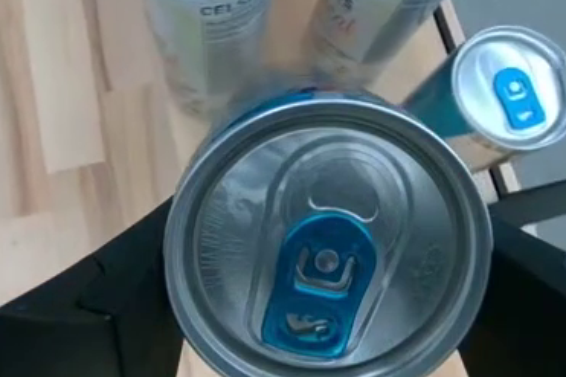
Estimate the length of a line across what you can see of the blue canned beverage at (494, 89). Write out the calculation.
Real size ≈ 5.0 cm
Endpoints: (455, 50), (549, 144)
Size in the image = √((549 − 455)² + (144 − 50)²) = 133 px
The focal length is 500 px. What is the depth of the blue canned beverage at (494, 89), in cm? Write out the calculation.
Distance from the camera = focal length × real size / size in the image = 500 × 5.0 / 133 = 18.8 cm
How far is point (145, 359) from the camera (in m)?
0.07
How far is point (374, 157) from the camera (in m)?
0.08
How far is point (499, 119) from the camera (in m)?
0.19
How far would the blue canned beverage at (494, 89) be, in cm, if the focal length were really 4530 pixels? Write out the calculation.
Distance from the camera = focal length × real size / size in the image = 4530 × 5.0 / 133 = 170.3 cm
